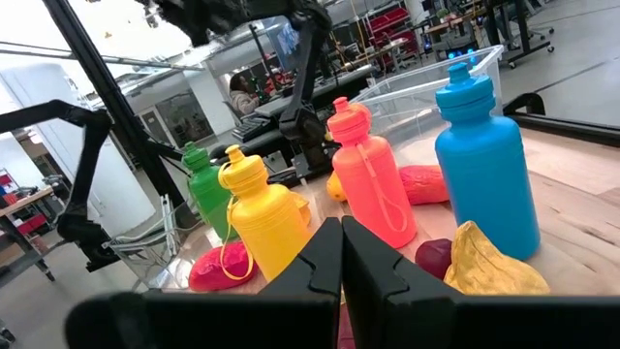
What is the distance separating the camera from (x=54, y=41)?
11.755ft

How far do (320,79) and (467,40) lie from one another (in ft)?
15.50

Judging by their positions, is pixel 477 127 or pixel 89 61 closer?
pixel 477 127

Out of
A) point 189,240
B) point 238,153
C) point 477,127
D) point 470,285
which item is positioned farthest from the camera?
point 189,240

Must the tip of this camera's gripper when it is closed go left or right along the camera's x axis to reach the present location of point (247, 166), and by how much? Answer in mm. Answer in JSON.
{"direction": "left", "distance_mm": 77}

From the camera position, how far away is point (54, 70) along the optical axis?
11.868ft

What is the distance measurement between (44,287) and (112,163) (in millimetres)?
1622

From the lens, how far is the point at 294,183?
784 mm

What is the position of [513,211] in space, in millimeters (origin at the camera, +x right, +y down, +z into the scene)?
(186, 32, 287)

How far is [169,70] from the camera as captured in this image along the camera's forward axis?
16.809 ft

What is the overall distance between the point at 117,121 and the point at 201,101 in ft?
16.17

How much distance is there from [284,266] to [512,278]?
8.72 inches

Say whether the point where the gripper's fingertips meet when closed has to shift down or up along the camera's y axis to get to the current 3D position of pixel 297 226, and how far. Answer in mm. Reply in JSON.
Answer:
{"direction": "down", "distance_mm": 38}

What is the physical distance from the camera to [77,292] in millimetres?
3073

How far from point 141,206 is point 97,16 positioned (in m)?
2.86

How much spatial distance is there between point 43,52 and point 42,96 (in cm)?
49.8

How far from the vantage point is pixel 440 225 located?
40.9 centimetres

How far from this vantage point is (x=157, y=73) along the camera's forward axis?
5080 mm

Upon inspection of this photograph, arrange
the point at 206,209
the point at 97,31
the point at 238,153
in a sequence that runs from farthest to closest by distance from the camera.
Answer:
the point at 97,31 → the point at 206,209 → the point at 238,153

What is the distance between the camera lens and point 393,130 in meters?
0.59

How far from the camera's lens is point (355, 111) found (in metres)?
0.36

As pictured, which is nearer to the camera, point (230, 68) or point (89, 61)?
point (89, 61)

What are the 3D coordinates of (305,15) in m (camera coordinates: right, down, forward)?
(-0.013, -0.363, 0.710)

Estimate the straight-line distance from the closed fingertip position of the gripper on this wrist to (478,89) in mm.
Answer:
220

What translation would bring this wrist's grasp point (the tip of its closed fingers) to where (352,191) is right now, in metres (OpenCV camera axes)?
(0.040, 0.000, 0.280)

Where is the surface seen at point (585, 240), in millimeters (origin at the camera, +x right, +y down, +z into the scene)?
(263, 61, 299)
